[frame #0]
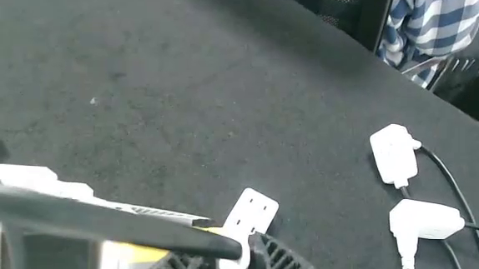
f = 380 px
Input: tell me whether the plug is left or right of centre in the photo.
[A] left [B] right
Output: B
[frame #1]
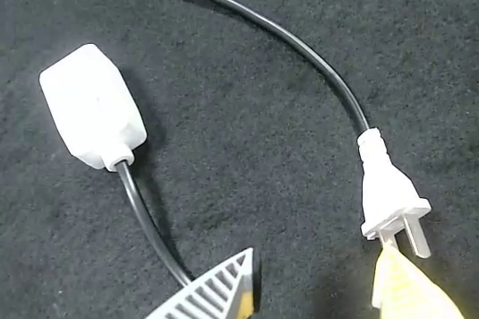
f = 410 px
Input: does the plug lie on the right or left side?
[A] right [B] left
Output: B
